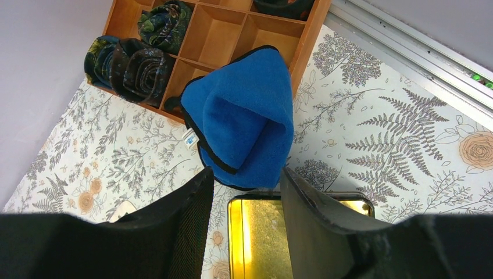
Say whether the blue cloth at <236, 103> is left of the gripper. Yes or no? Yes.
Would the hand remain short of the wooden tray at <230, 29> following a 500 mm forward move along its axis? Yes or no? No.
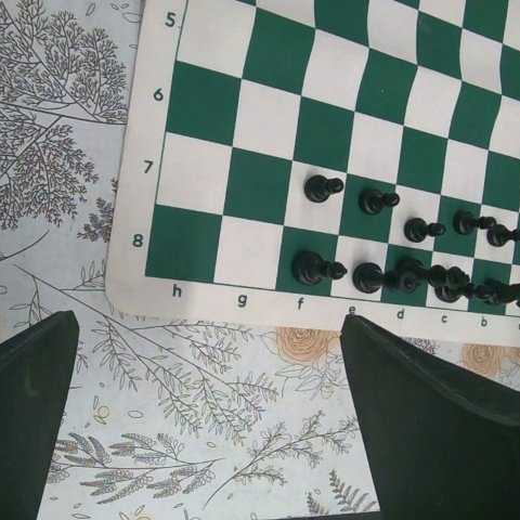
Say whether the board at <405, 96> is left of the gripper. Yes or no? No.
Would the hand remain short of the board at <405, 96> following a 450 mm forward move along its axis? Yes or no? No.
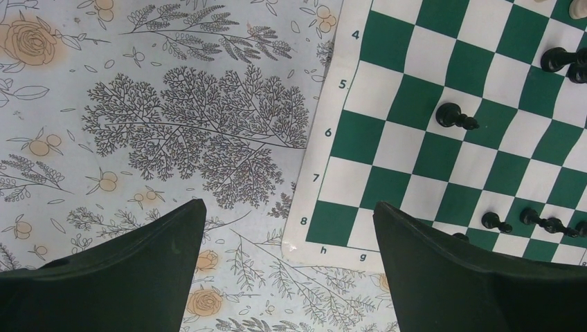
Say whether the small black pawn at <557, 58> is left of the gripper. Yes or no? No.
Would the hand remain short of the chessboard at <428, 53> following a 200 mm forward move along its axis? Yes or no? No.
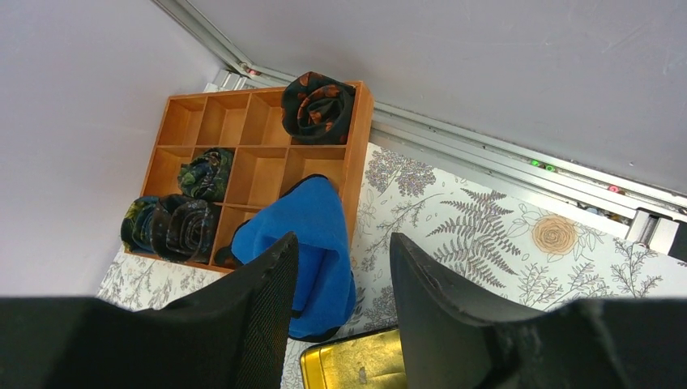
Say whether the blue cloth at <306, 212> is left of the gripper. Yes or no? Yes.
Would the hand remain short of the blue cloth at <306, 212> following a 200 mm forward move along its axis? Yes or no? No.
